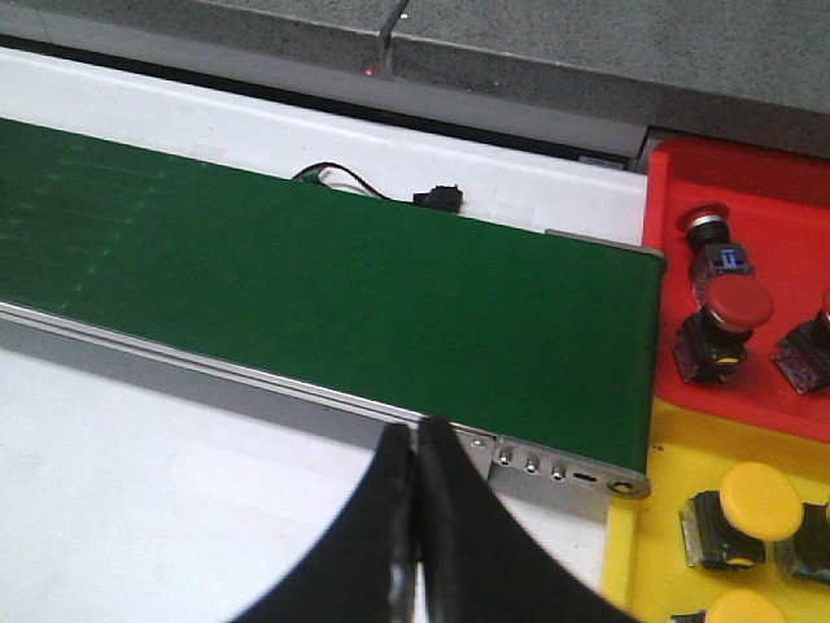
Taking image rows numbered from the bottom, is the row of the yellow button near x=759, y=499 minus the row of the red-capped push button near x=739, y=301 negative or positive?
[A] negative
[B] positive
Answer:
A
Is it false that the yellow button near x=759, y=499 sits right of the photo's centre?
[A] no
[B] yes
Answer:
A
If the camera panned left, would the red-capped push button near x=739, y=301's distance from the centre of the view grow?
[A] yes
[B] no
Answer:
A
